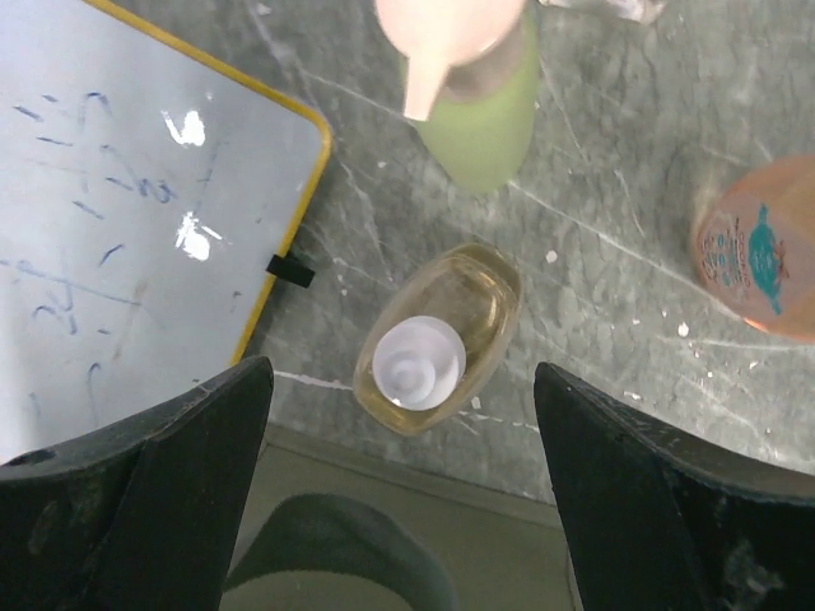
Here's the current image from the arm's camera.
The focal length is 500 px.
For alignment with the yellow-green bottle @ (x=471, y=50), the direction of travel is right.
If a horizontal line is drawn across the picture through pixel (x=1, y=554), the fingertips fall above it.
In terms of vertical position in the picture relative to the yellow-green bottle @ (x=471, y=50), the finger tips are further down.
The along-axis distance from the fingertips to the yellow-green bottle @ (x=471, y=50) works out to 7.8 cm.
